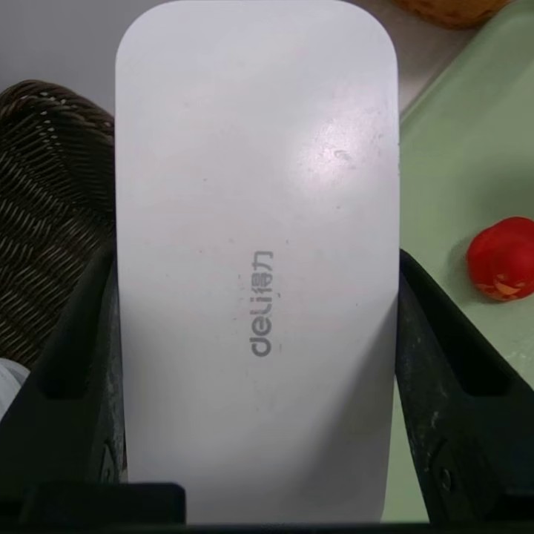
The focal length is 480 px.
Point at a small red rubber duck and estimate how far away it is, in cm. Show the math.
Location: (508, 253)
Edge pixels: (497, 223), (519, 297)
Apparent size = √((519 − 497)² + (297 − 223)²) = 77 px
Real size ≈ 4.7 cm
Distance from the camera = focal length × real size / apparent size = 480 × 4.7 / 77 = 29.3 cm
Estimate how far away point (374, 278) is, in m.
0.109
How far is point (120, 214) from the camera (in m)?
0.108
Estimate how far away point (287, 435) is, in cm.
11.2
